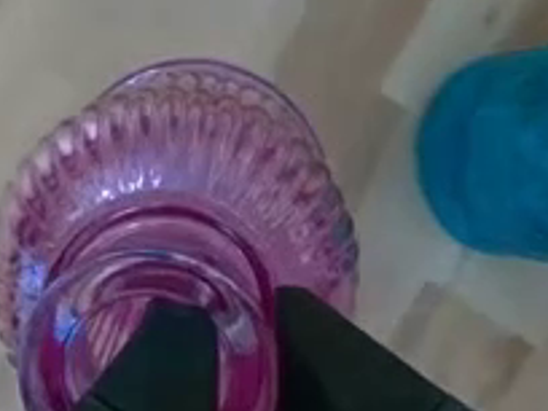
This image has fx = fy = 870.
(1) From the camera's point of view, which is nearer: pixel <49, 60> or pixel <162, 237>?
1: pixel <49, 60>
2: pixel <162, 237>
Solution: 2
(2) Out of pixel <288, 388> and pixel <393, 291>, which is closer in?
1: pixel <288, 388>
2: pixel <393, 291>
Solution: 1
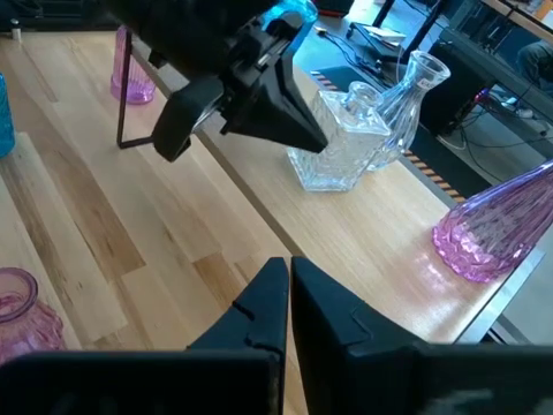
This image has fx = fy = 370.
(3) From the camera's point of view, which is nearer: pixel <448, 303> or pixel <239, 338>?
1: pixel <239, 338>
2: pixel <448, 303>
Solution: 1
(4) Out of pixel <433, 247> and pixel <398, 23>, which is closer in?
1: pixel <398, 23>
2: pixel <433, 247>
Solution: 2
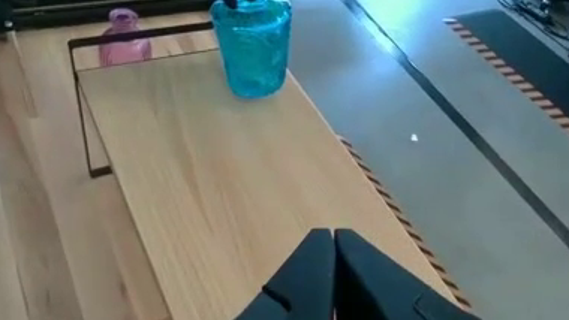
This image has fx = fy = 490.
(5) From the camera's point of view, which is nearer: pixel <63, 263> or pixel <538, 208>?
1: pixel <63, 263>
2: pixel <538, 208>
Solution: 1
(6) Out of pixel <217, 111> and pixel <442, 69>, which is closer in?
1: pixel <217, 111>
2: pixel <442, 69>
Solution: 1
